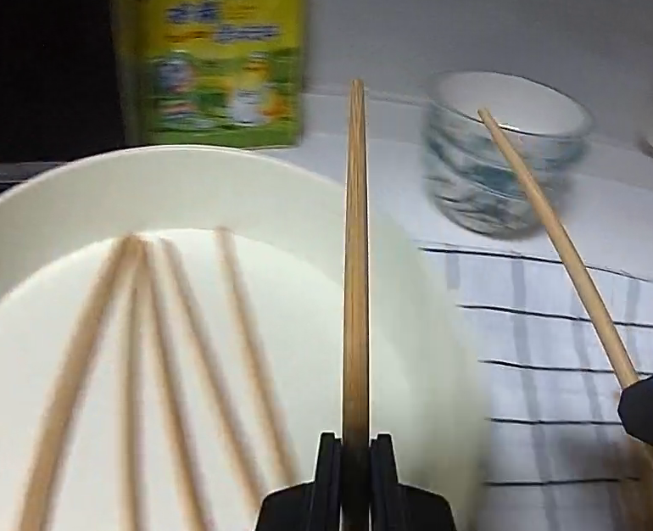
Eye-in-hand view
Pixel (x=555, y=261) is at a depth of 33.7cm.
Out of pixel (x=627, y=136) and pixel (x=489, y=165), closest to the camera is pixel (x=489, y=165).
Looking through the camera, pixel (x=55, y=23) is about 29.8cm away.
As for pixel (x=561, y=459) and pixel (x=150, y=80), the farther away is pixel (x=150, y=80).
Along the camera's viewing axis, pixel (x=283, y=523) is 8.6cm out.
